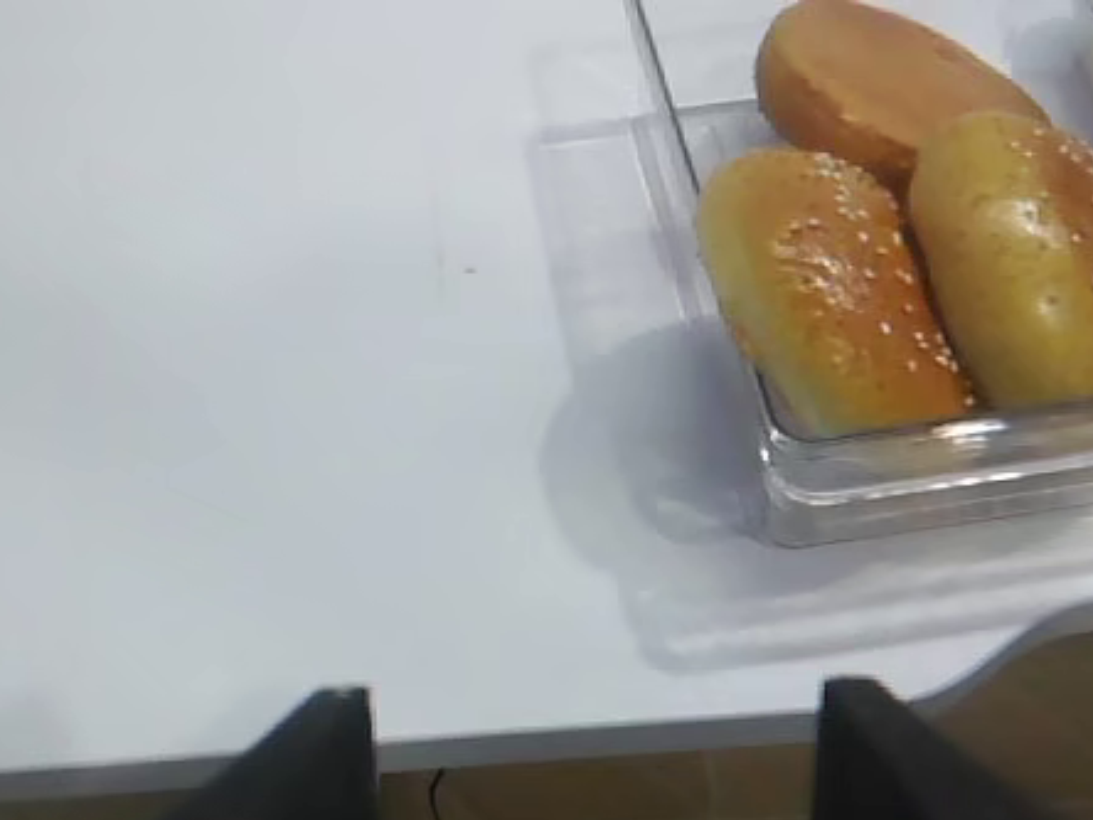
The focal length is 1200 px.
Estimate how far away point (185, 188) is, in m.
0.399
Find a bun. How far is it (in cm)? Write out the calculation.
Position in the image: (811, 264)
Edges: (732, 330), (914, 261)
Size in the image = √((914 - 732)² + (330 - 261)²) = 195 px
Physical size ≈ 4.9 cm
Depth = focal length × physical size / size in the image = 1200 × 4.9 / 195 = 30.2 cm
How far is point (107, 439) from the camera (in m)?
0.343
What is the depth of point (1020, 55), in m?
0.429
